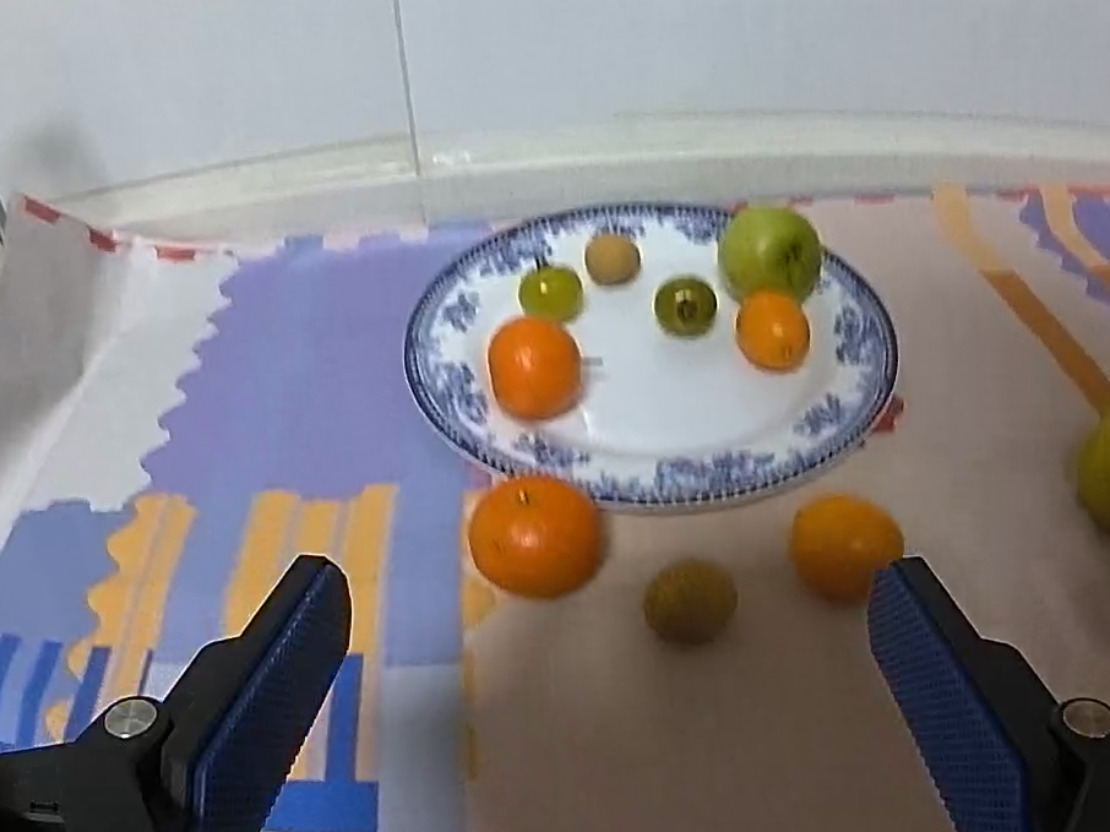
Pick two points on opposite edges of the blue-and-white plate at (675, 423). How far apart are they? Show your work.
Real span ≈ 21.3 cm
Edge pixels: (406, 356), (896, 356)
Span in pixels = 896 - 406 = 490 px
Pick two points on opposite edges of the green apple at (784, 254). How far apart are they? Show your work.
Real span ≈ 4.9 cm
Edge pixels: (718, 251), (822, 256)
Span in pixels = √((822 - 718)² + (256 - 251)²) = 104 px
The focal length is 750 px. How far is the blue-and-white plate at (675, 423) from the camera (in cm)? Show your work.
Depth = focal length · real span / span in pixels = 750 · 21.3 / 490 = 32.6 cm
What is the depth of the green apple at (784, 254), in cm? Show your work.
Depth = focal length · real span / span in pixels = 750 · 4.9 / 104 = 35.3 cm
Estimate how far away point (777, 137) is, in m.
0.421
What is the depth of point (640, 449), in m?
0.285
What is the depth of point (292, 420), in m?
0.306
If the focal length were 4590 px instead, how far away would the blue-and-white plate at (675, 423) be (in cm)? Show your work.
Depth = focal length · real span / span in pixels = 4590 · 21.3 / 490 = 199.5 cm
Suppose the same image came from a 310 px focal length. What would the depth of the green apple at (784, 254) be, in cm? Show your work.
Depth = focal length · real span / span in pixels = 310 · 4.9 / 104 = 14.6 cm
